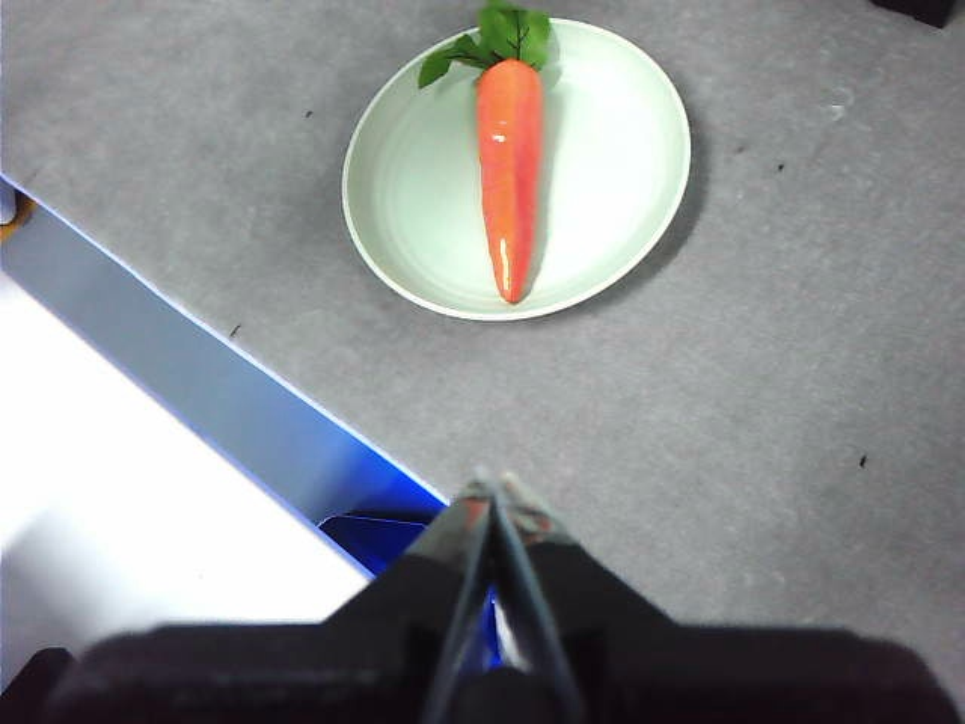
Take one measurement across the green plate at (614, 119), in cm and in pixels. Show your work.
Physical size ≈ 19.7 cm
Edge pixels: (342, 202), (689, 144)
Size in pixels = √((689 - 342)² + (202 - 144)²) = 352 px
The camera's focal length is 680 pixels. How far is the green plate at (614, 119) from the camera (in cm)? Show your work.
Distance from the camera = focal length × physical size / size in pixels = 680 × 19.7 / 352 = 38.1 cm
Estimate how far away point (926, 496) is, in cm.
30.8
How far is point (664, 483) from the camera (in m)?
0.333
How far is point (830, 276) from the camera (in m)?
0.350
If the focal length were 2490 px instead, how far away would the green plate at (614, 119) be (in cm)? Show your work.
Distance from the camera = focal length × physical size / size in pixels = 2490 × 19.7 / 352 = 139.4 cm
